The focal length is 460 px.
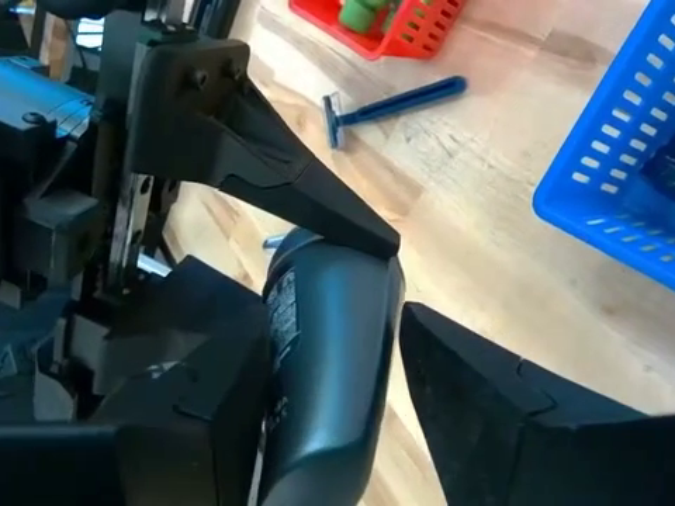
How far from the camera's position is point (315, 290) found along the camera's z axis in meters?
0.111

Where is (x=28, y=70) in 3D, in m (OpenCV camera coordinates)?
(-0.092, -0.054, 0.129)

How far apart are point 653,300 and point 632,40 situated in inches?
4.37

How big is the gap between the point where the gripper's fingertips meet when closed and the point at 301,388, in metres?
0.024

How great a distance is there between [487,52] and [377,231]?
0.203 m

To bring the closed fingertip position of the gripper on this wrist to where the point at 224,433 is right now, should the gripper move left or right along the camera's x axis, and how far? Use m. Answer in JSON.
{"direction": "left", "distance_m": 0.018}

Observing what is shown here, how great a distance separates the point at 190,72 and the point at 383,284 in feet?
0.244

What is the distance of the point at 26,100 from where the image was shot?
0.378 ft

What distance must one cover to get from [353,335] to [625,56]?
153 millimetres

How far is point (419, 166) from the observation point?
0.308m

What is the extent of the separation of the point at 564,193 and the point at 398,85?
6.48 inches

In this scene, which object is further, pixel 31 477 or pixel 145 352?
pixel 145 352

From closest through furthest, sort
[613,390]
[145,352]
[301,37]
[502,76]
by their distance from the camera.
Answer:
[145,352], [613,390], [502,76], [301,37]

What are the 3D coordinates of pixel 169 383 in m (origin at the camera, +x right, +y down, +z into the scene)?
(-0.025, 0.019, 0.066)

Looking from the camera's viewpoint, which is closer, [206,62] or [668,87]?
[206,62]

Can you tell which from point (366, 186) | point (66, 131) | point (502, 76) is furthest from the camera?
point (366, 186)

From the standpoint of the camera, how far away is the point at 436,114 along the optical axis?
0.985 ft

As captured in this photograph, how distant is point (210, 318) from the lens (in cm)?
15.7

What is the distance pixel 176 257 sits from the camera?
1.825 feet

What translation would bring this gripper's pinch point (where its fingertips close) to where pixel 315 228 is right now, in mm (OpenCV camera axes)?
(-8, -25, 16)

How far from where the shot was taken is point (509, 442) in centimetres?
6.5

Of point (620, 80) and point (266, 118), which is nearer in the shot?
point (266, 118)

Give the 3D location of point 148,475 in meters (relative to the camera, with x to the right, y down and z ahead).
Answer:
(-0.017, 0.020, 0.039)

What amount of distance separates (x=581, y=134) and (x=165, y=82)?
15.5cm

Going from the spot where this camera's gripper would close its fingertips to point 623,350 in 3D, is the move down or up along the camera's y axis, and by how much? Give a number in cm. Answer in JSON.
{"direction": "down", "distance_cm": 2.7}

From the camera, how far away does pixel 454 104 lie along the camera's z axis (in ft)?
0.951

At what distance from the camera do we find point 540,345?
0.247 meters
